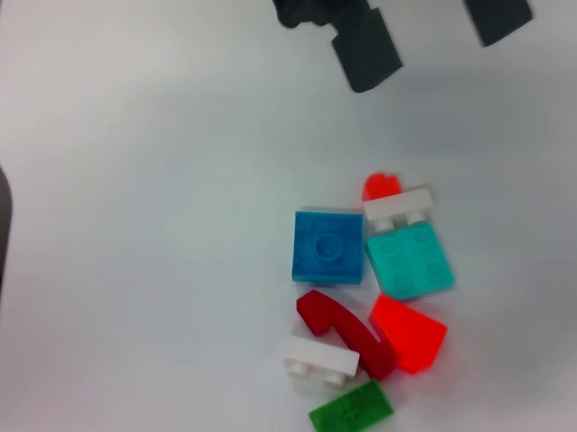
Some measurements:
Prompt: Find the depth of the spot at pixel (164, 116). (Unit: cm) Number only.
Response: 30.8

Prompt: Find the depth of the spot at pixel (178, 394). (Unit: cm) Number only.
Response: 24.9

Prompt: Find the depth of the spot at pixel (473, 93). (Unit: cm) Number only.
Response: 30.8

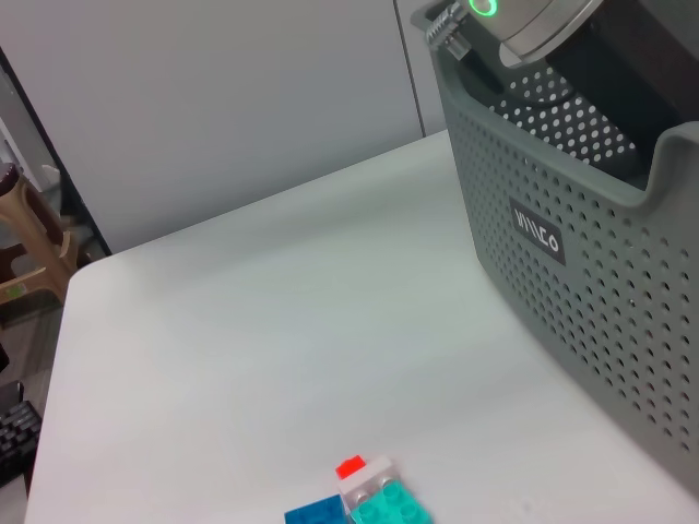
Prompt: Find the depth of the spot at pixel (105, 304). (Unit: cm) Number only.
Response: 64.5

Prompt: Find the depth of the spot at pixel (26, 287). (Unit: cm) Number only.
Response: 234.9

Prompt: Find the depth of the spot at pixel (206, 366). (Unit: cm) Number only.
Response: 51.1

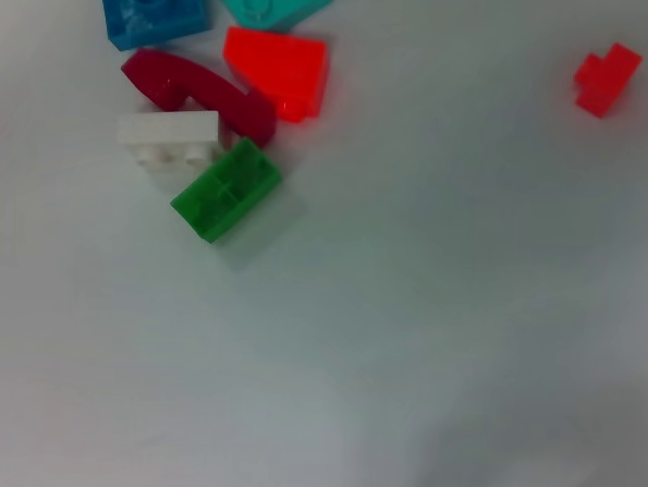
Prompt: Find the depth of the spot at pixel (286, 43). (Unit: cm) Number only.
Response: 20.9

Prompt: Find the depth of the spot at pixel (200, 246). (Unit: cm) Number only.
Response: 21.3

Prompt: Find the depth of the spot at pixel (443, 70). (Unit: cm) Number only.
Response: 21.8

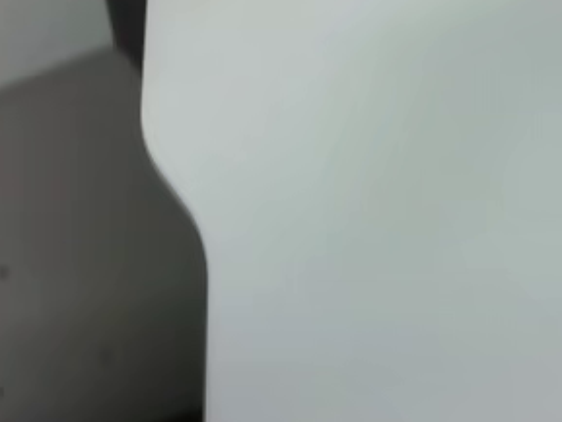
Prompt: Find the depth of the spot at pixel (65, 249). (Unit: cm) Number only.
Response: 83.3

Prompt: Find the depth of the spot at pixel (446, 395). (Unit: cm) Number only.
Response: 29.8

Prompt: Find the depth of the spot at pixel (104, 65). (Unit: cm) Number only.
Response: 68.8

